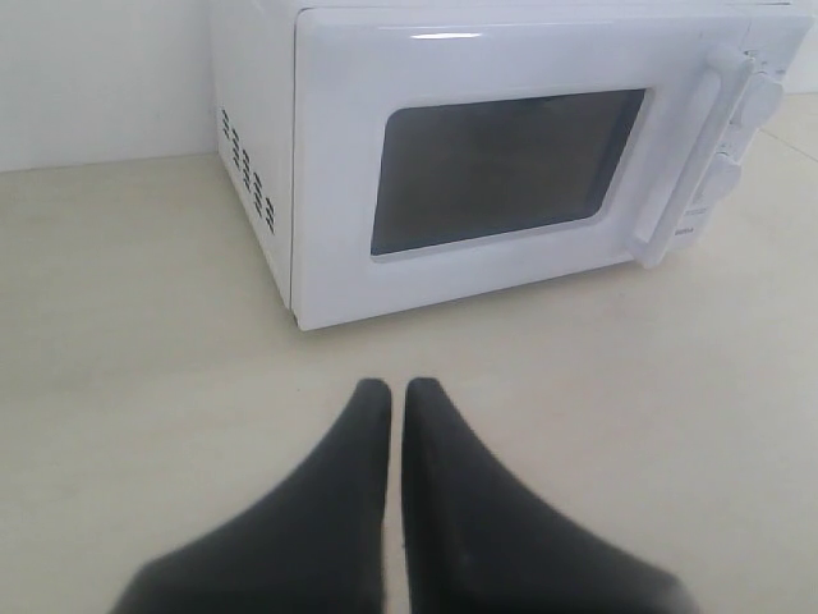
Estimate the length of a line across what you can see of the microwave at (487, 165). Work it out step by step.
Physical span ≈ 48.3 cm
Opposite edges: (224, 165), (740, 165)
Apparent span = 740 - 224 = 516 px
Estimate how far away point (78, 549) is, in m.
0.364
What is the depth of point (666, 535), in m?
0.412
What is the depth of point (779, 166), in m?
0.875
